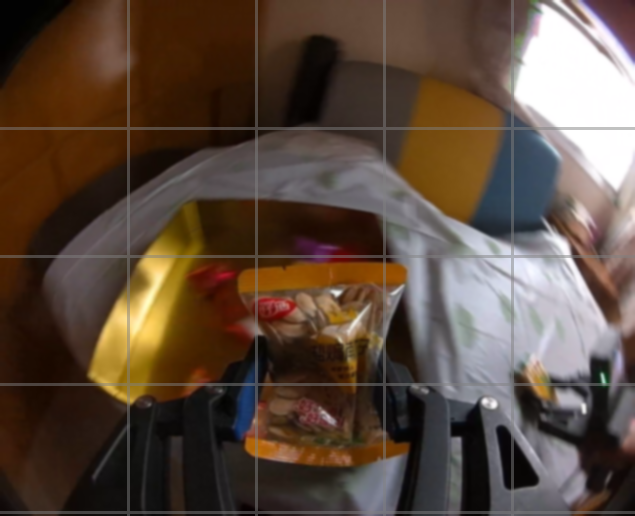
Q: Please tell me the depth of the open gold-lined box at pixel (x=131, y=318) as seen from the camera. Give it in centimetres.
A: ~19.8 centimeters.
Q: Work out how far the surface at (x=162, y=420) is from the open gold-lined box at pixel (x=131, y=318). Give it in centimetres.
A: ~19.7 centimeters.
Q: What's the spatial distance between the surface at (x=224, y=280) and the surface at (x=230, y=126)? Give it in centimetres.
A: ~117.6 centimeters.
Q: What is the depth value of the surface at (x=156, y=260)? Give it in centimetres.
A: ~24.5 centimeters.
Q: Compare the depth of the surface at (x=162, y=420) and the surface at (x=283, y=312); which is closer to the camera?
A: The surface at (x=162, y=420).
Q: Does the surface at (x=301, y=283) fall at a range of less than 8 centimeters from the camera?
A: No.
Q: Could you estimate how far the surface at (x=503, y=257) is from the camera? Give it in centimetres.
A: ~40.9 centimeters.
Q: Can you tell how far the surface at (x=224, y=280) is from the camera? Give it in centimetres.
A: ~26.2 centimeters.
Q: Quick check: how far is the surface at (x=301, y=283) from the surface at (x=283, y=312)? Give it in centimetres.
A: ~1.4 centimeters.
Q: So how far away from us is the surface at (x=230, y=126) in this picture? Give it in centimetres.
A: ~105.5 centimeters.
